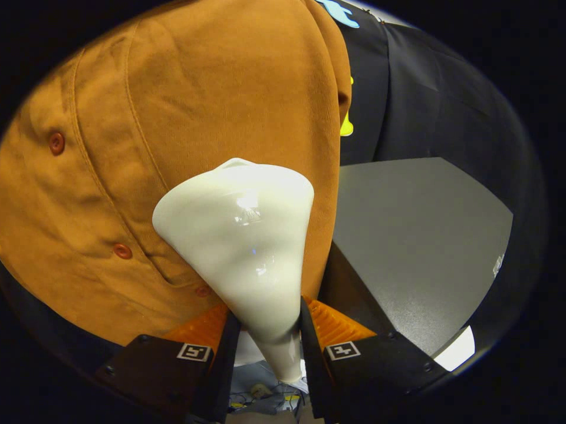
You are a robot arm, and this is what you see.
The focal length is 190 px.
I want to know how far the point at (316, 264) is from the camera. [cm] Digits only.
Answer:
17.6
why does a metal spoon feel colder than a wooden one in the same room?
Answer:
metal conducts heat away from your hand faster than wood does.
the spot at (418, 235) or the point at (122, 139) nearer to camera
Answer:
point at (122, 139)
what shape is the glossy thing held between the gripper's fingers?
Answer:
like a cone, wide at the top
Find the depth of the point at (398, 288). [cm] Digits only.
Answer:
14.2
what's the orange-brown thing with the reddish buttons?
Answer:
a piece of clothing, like a shirt or jacket
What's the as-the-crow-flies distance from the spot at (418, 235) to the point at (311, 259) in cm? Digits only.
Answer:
14.0
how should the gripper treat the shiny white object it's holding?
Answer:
grip it gently but firmly, since its smooth surface could slip and it might break if dropped.
